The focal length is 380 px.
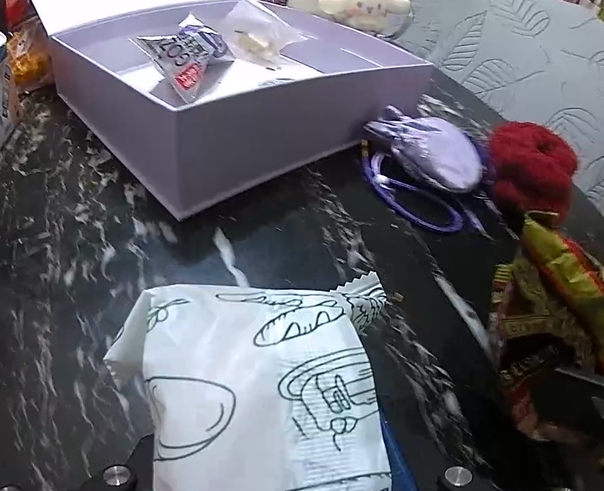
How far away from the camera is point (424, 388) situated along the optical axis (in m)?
0.139

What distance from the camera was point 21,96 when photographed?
26.9 cm

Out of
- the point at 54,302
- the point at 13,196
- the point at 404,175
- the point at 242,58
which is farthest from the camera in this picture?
the point at 242,58

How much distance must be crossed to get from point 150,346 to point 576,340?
11.6 cm

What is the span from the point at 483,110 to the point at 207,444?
44.7cm

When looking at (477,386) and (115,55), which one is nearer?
(477,386)

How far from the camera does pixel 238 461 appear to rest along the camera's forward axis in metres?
0.058

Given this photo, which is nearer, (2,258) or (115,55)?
(2,258)

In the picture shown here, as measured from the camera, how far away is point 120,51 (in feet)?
0.950

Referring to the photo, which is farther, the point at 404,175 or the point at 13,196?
the point at 404,175

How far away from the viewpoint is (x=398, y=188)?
0.756 ft

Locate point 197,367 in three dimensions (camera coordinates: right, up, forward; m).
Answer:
(-0.020, -0.024, 0.070)

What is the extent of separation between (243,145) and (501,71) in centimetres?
50.5

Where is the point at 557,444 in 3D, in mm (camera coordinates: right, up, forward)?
(119, -84, 127)

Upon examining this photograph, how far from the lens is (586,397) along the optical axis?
0.083 m

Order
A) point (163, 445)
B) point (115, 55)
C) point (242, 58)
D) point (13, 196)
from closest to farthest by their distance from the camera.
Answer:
point (163, 445)
point (13, 196)
point (115, 55)
point (242, 58)

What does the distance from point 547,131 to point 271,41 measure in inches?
10.16

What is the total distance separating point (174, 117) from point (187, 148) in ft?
0.058

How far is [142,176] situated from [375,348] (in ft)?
0.478

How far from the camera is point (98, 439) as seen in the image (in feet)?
0.340

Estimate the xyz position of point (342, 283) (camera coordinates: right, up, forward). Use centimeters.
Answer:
(1.8, -1.7, 17.1)

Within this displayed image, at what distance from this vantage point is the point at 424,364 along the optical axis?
0.147 m

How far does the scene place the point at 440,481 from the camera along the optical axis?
0.068 meters
